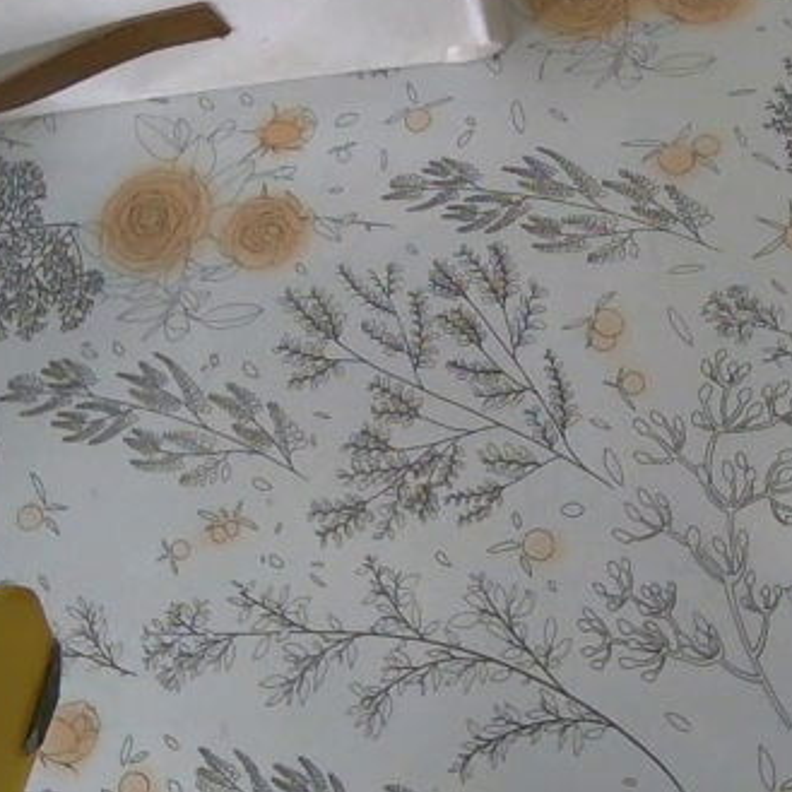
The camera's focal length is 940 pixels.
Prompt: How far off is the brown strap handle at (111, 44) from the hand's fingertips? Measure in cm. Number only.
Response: 25.8

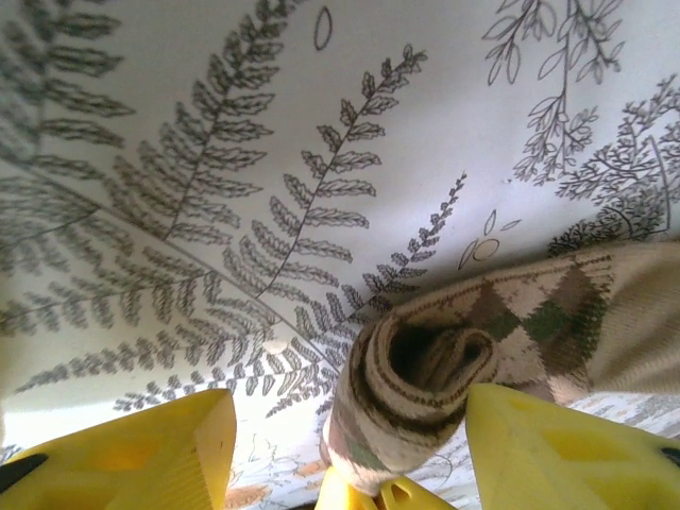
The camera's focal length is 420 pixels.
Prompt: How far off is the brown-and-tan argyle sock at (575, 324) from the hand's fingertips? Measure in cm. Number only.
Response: 6.9

